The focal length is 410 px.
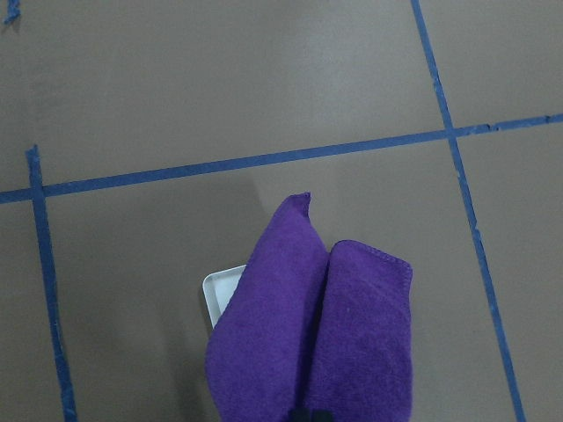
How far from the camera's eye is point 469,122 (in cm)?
44.5

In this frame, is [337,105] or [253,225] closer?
[253,225]

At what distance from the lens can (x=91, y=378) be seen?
340 mm

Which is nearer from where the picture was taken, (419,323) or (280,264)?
(280,264)

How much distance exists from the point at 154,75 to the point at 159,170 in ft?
0.300

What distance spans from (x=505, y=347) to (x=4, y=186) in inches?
19.44

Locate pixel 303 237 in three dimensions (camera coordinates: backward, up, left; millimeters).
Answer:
(-269, -16, -14)

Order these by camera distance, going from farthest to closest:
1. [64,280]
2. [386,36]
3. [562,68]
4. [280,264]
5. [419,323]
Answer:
[562,68] > [386,36] > [419,323] > [64,280] > [280,264]

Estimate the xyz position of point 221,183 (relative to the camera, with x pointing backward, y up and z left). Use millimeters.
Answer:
(-382, 28, 57)

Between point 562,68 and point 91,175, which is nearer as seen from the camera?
point 91,175

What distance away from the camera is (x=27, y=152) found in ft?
1.159

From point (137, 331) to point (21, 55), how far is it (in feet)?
0.871

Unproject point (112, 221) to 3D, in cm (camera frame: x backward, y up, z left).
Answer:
(-35.9, -0.8, 14.9)

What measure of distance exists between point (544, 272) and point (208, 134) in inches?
14.93

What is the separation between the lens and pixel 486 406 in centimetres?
40.2

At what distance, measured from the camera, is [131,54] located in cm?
38.3

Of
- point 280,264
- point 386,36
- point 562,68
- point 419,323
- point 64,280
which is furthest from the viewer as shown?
point 562,68

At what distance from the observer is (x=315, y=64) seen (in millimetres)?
419

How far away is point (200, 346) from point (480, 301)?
28.2 cm

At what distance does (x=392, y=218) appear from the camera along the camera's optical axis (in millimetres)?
411

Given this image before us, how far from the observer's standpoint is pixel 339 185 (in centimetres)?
40.5

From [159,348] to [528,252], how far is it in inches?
15.13

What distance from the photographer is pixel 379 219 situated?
0.408 metres
